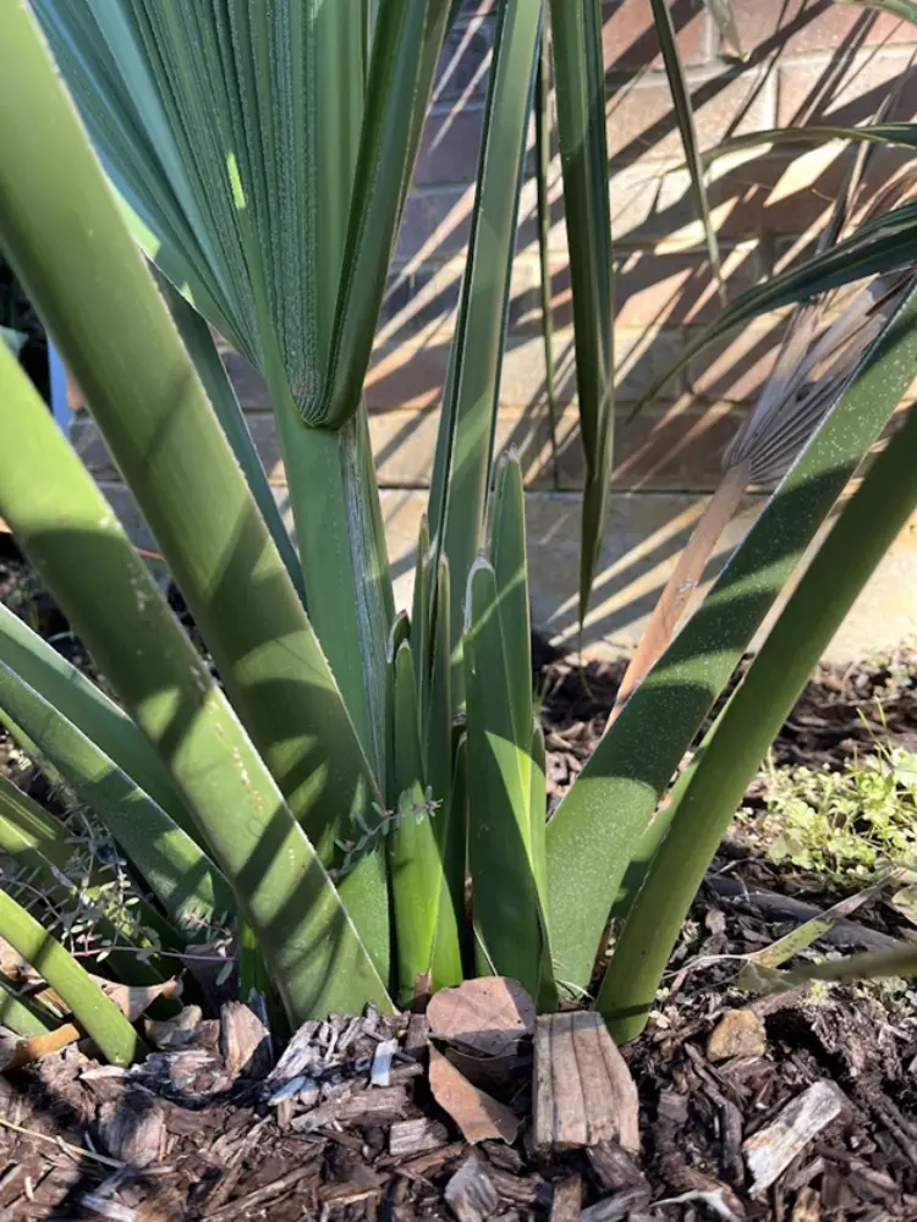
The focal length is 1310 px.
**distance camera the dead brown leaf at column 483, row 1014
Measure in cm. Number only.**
85.7

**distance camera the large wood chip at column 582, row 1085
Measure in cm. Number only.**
79.8

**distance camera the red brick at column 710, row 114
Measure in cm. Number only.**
155.8

